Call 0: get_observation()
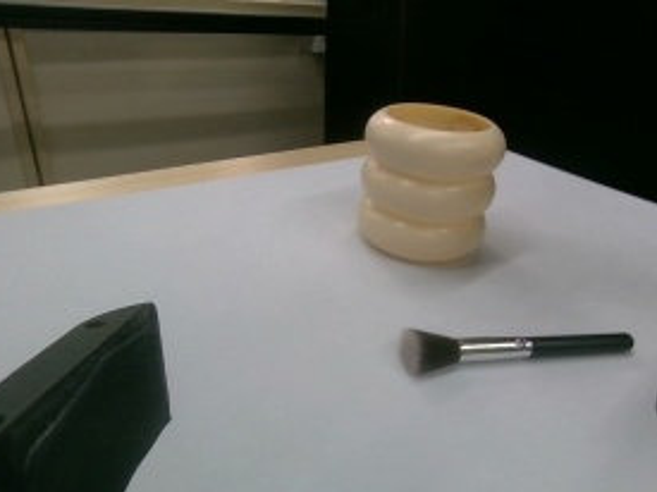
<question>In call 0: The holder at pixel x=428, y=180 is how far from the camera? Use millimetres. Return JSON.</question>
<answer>{"result_mm": 354}</answer>
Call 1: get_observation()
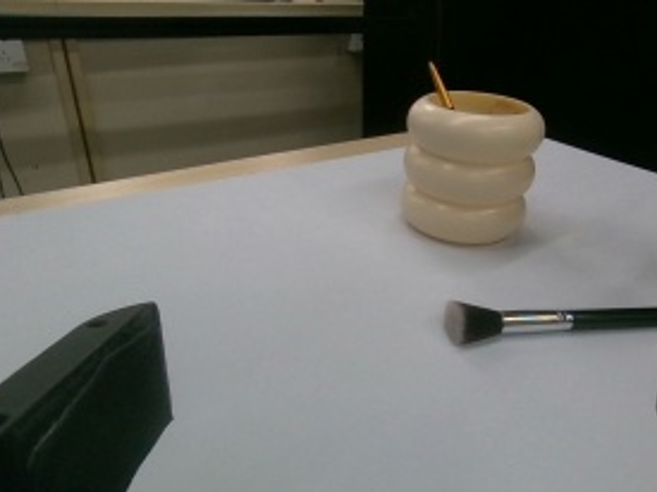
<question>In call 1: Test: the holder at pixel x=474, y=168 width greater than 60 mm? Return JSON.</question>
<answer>{"result": true}</answer>
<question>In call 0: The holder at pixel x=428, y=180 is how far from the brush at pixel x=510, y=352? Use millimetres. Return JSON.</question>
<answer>{"result_mm": 132}</answer>
